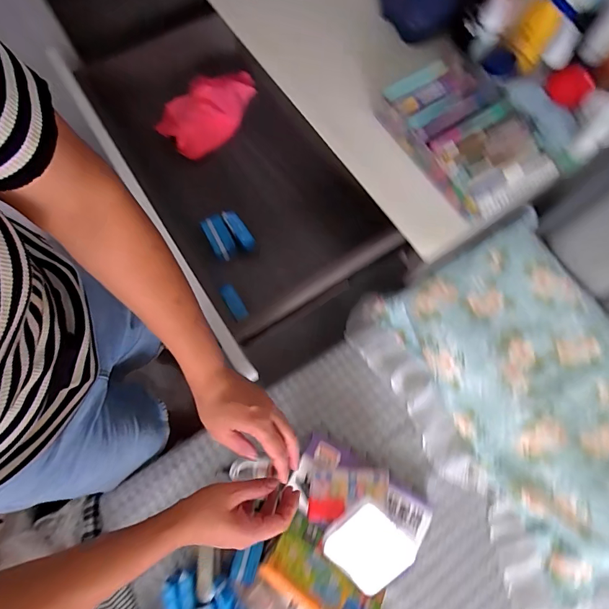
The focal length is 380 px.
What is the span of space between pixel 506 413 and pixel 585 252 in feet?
1.098

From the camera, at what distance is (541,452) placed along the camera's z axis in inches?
25.98

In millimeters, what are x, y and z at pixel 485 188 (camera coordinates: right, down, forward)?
(255, -163, 536)

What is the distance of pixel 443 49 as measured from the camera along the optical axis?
63.8 centimetres

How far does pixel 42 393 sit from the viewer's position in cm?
36.8

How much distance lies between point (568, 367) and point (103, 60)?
1.109 meters

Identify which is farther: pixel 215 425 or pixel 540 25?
pixel 540 25

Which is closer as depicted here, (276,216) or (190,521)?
(190,521)

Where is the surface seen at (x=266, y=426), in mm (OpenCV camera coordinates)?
(-42, 138, 430)

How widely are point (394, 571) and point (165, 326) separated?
0.547 meters

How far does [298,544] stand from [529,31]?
883 mm

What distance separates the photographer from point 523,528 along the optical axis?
69.2 cm

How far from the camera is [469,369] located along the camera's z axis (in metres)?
0.703

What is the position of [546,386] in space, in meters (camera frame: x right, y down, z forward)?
(0.435, 0.147, 0.686)

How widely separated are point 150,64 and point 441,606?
46.54 inches

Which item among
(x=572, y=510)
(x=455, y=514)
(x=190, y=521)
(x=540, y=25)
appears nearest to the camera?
(x=190, y=521)

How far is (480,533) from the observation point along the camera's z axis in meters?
0.694

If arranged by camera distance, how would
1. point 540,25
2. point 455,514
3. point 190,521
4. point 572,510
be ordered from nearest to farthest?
point 190,521
point 540,25
point 572,510
point 455,514

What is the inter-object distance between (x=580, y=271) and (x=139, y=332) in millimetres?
844

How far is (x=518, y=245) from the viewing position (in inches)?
29.37

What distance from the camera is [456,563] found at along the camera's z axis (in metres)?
0.678

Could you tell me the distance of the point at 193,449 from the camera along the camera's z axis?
736 millimetres

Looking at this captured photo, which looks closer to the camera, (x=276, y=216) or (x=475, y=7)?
(x=475, y=7)
